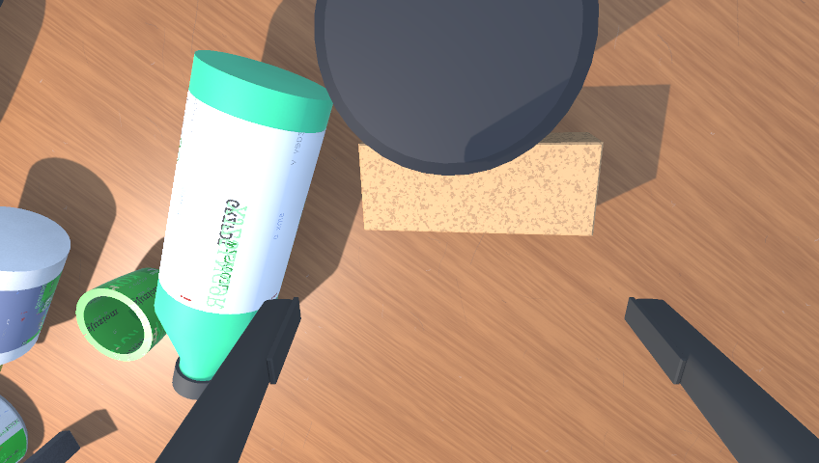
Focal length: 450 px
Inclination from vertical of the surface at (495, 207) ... 90 deg
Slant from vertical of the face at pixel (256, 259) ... 41 deg
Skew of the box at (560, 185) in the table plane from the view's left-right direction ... 2 deg
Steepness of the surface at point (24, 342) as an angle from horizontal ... 88 deg
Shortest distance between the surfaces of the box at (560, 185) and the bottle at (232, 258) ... 0.7 in
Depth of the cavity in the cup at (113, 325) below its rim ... 1.4 in
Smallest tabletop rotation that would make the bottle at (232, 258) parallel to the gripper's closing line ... 70 deg
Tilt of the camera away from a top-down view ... 22 deg
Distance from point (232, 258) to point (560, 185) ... 6.0 in
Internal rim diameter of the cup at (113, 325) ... 1.5 in
